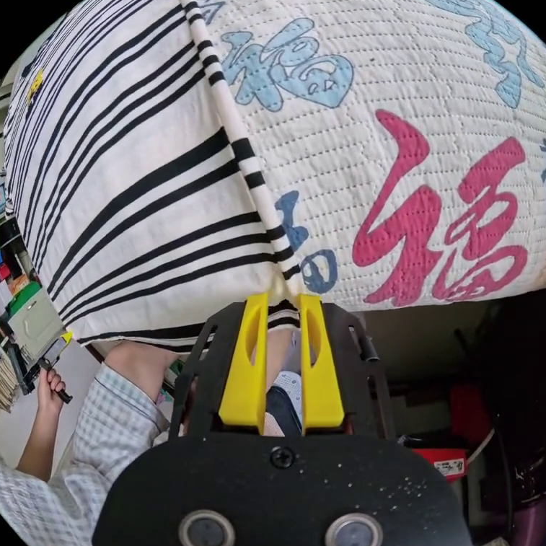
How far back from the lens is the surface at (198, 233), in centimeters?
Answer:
15.2cm
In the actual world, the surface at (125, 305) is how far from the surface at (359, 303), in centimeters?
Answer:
25.8cm
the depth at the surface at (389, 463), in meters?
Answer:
0.032m
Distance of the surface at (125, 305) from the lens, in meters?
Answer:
0.207m
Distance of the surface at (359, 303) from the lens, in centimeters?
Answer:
16.8cm
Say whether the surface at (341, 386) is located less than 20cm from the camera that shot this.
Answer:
yes
